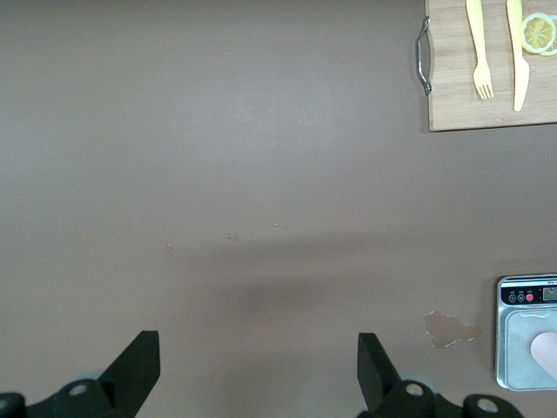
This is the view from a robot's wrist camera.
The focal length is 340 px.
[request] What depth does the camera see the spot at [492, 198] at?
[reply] 57.2 centimeters.
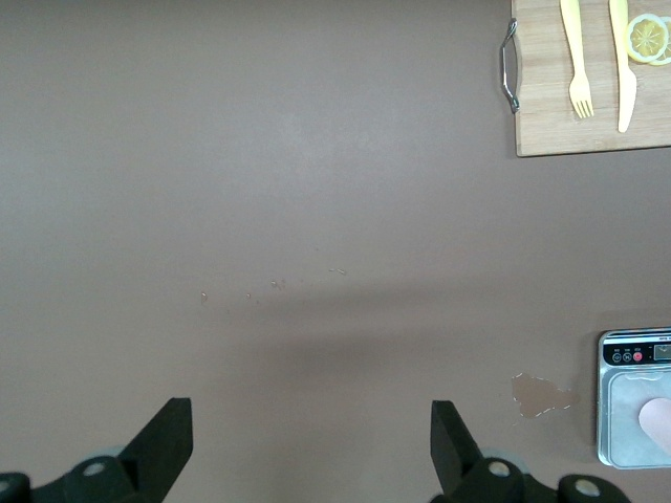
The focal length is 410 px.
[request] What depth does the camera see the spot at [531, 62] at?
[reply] 54.0 centimeters.
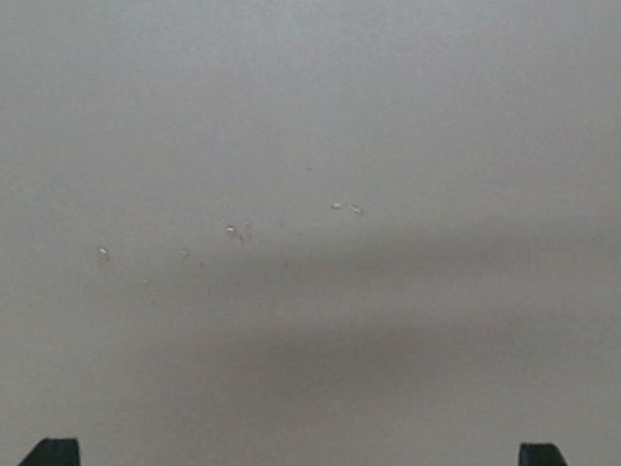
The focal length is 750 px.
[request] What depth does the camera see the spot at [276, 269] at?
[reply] 59.4 centimeters.
